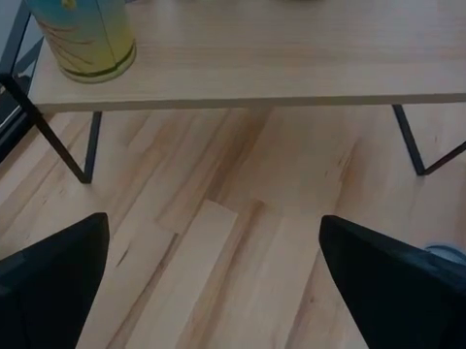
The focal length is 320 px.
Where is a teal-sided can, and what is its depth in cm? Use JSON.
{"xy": [84, 24], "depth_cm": 20.8}
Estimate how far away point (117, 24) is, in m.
0.23
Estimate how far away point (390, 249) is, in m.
0.08
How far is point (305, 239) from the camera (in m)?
0.34
